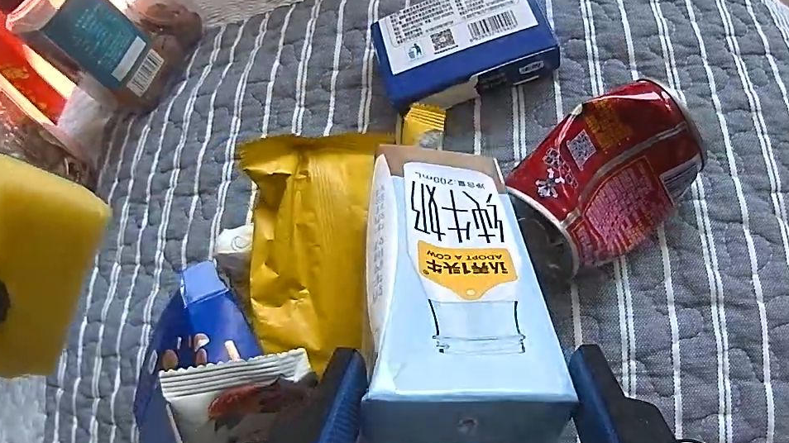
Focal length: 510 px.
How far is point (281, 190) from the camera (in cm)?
20.3
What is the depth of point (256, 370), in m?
0.152
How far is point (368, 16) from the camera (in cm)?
29.5
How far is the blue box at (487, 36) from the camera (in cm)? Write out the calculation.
Actual span ≈ 9.1 cm
Endpoints: (379, 70), (546, 18)
Span in the image = √((546 - 379)² + (70 - 18)²) = 175 px
Depth = focal length · actual span / span in the image = 510 · 9.1 / 175 = 26.5 cm
